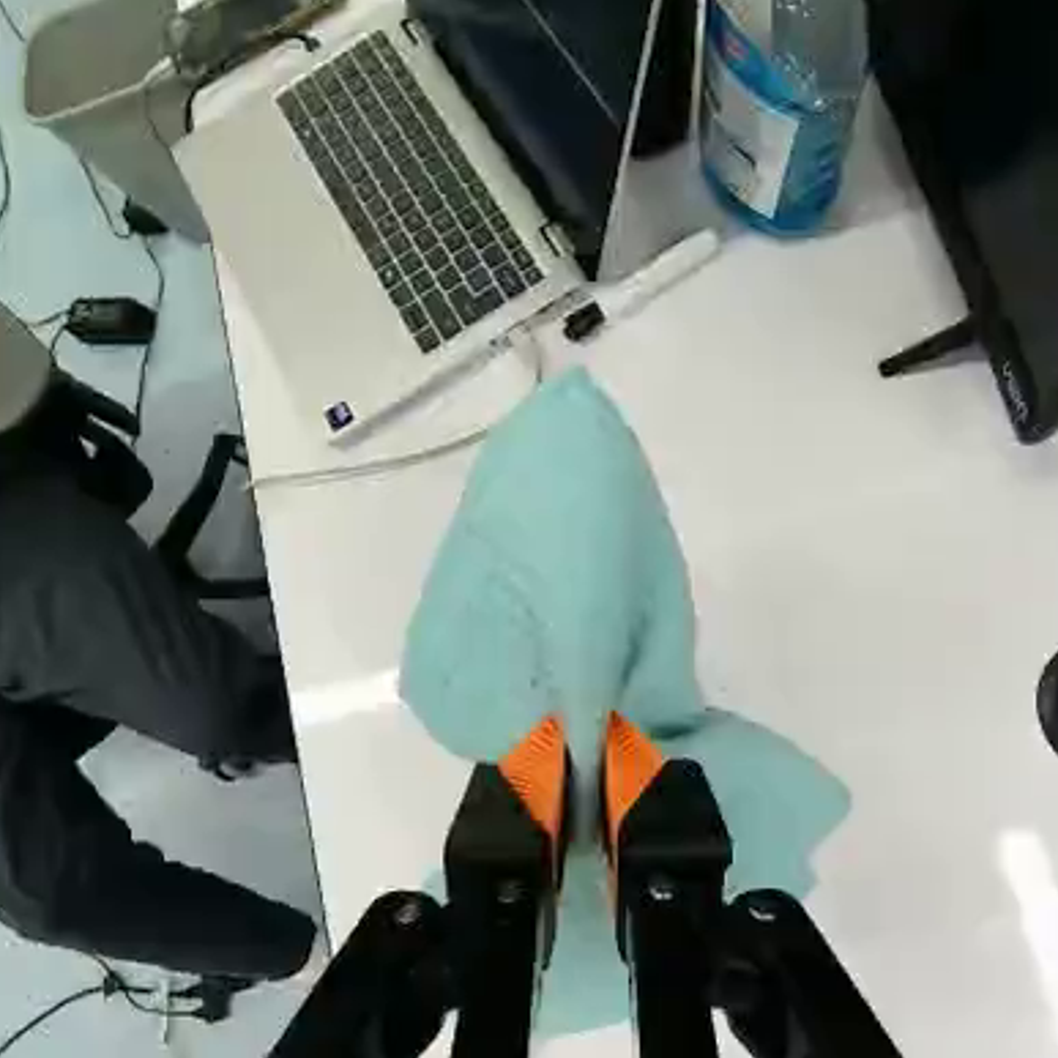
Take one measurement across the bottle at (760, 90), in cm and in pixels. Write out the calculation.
Real span ≈ 9.5 cm
Endpoints: (701, 89), (863, 93)
Span in pixels = √((863 - 701)² + (93 - 89)²) = 162 px
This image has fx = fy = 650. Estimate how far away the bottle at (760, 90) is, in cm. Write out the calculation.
Distance = focal length · real span / span in pixels = 650 · 9.5 / 162 = 38.1 cm
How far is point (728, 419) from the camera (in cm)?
42.9
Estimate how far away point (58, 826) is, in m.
0.748
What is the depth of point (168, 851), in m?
1.260
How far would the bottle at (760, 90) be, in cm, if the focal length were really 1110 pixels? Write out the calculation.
Distance = focal length · real span / span in pixels = 1110 · 9.5 / 162 = 65.1 cm
